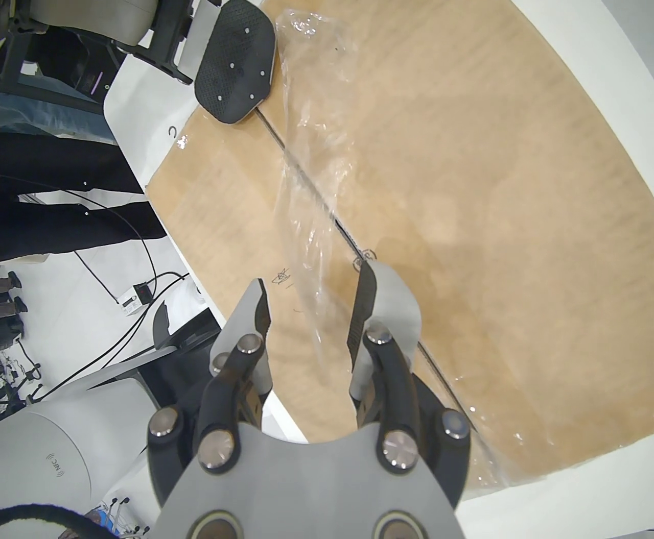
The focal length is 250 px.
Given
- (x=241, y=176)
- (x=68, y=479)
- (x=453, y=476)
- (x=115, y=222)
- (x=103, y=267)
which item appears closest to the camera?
(x=453, y=476)

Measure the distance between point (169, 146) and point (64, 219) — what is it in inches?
29.88

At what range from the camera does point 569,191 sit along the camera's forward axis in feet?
0.317

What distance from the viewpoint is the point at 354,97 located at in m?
0.122

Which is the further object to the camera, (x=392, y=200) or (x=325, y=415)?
(x=325, y=415)

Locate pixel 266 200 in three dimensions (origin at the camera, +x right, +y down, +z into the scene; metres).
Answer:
(-0.034, -0.046, 0.157)

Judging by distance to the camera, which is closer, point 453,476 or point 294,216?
point 453,476

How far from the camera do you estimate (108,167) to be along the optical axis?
710 mm

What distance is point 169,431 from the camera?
64 millimetres

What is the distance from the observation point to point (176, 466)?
2.28 inches

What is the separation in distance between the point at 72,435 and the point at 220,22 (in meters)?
0.592

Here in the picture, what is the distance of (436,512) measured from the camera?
0.047 metres

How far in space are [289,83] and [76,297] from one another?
1.968 metres

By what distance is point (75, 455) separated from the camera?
0.367 m

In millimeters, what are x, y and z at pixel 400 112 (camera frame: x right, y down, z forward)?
(40, -79, 116)

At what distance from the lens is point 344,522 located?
4.7cm

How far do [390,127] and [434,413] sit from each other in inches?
4.86
